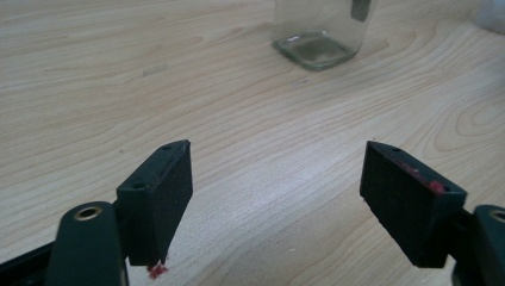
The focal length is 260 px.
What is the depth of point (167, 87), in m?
0.21
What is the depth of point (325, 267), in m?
0.12
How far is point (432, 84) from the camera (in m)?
0.23
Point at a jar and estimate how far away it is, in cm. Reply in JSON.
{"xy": [311, 44], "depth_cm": 26.7}
